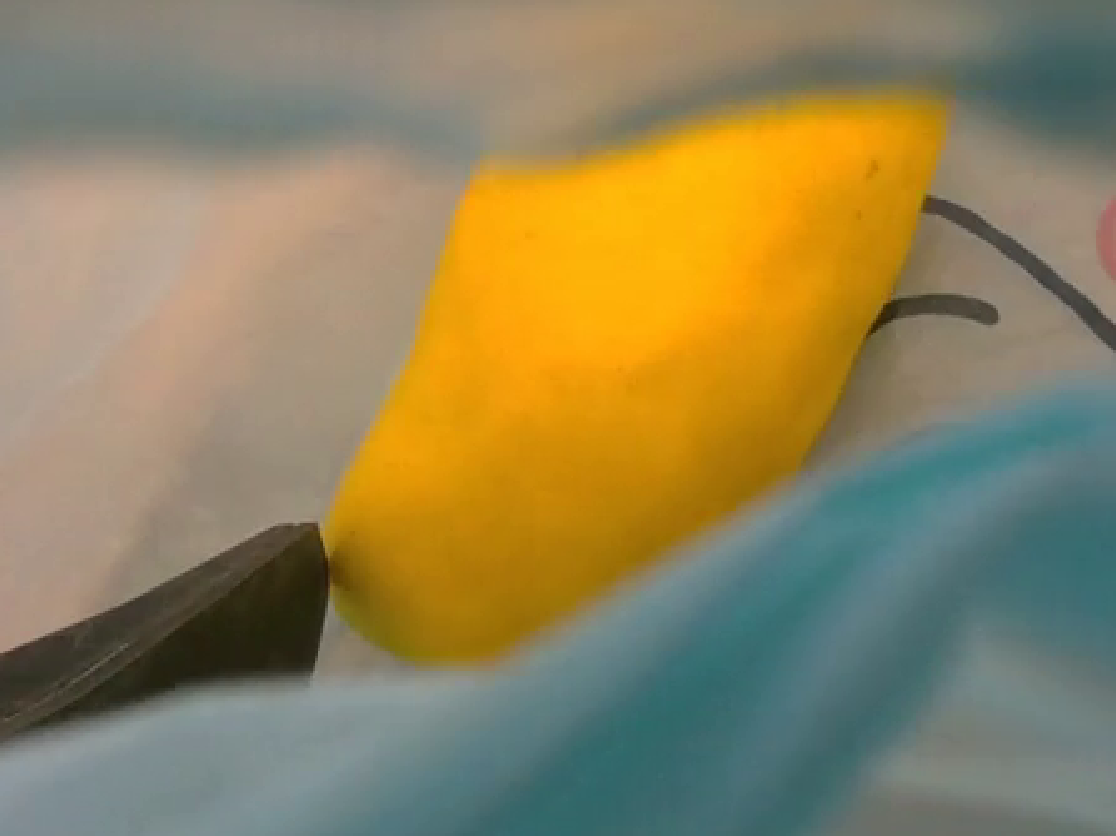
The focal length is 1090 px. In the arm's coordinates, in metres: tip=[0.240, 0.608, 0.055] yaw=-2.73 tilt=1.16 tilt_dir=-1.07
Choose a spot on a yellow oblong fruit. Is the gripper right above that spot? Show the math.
Yellow oblong fruit: at (639, 376)
Where the gripper would land: (648, 562)
Error right in the picture ≈ 0.001 m
Error up in the picture ≈ 0.024 m
Picture right, in the arm's axes = (cos(yaw), sin(yaw)) = (cos(-2.73), sin(-2.73)) = (-0.916, -0.400)
Picture up, in the arm's axes = (-sin(yaw), cos(yaw)) = (0.400, -0.916)
Move = error right × picture right + error up × picture up = 0.001 × (-0.916, -0.400) + 0.024 × (0.400, -0.916) = (0.009, -0.022) m
New position = tip + move = (0.240, 0.608) + (0.009, -0.022) = (0.249, 0.586) m
Distance to move = √(0.009² + (-0.022)²) = 0.024 m
Lined up (within 0.02 m)? 0.024 ≥ 0.02, so no
